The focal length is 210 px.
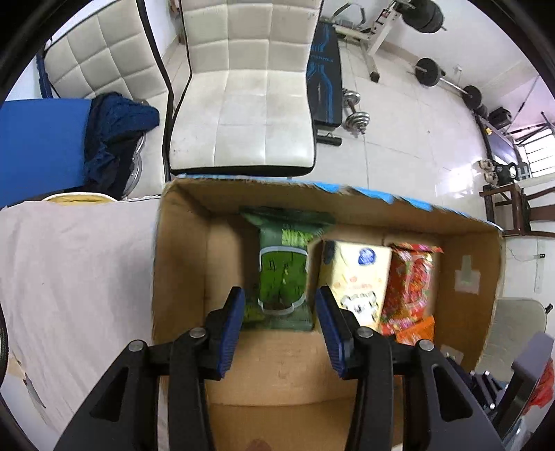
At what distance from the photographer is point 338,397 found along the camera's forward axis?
21.7 cm

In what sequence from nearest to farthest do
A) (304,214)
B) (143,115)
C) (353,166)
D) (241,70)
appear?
(304,214), (143,115), (241,70), (353,166)

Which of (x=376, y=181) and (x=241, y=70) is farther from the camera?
(x=376, y=181)

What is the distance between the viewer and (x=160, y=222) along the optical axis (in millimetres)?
107

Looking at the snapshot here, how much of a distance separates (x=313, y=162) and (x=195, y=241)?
1.508ft

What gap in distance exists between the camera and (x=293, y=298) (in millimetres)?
167

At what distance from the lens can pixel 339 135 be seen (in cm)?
100.5

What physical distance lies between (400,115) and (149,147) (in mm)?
1433

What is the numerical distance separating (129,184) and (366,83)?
145.4 centimetres

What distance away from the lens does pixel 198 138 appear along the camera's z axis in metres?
0.513

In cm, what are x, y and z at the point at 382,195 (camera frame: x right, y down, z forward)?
(6.2, -2.4, 11.5)

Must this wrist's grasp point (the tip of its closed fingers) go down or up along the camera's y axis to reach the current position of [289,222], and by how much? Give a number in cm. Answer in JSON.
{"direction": "up", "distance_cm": 4.5}

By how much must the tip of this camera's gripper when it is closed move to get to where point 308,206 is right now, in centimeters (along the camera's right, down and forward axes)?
(2.2, -5.7, 2.6)

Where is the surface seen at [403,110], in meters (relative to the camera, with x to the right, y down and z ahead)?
(0.857, -0.861, 1.097)

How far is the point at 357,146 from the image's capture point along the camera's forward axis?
1.014 metres

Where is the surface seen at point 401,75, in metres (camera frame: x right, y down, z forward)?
(0.998, -1.310, 1.144)

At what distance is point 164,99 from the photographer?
1.668ft

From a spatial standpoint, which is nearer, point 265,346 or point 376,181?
point 265,346

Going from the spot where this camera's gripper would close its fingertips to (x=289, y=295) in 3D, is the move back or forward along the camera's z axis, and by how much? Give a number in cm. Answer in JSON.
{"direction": "forward", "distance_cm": 3.5}

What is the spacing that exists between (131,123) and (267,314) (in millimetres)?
632

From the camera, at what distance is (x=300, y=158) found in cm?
54.1

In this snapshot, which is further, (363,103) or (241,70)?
(363,103)

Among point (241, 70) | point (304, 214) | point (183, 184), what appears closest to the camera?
point (183, 184)

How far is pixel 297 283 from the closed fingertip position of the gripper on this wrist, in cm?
3.6

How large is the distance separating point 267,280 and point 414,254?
0.161m

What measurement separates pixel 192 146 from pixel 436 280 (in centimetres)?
61.3

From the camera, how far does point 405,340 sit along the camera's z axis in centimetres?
19.0
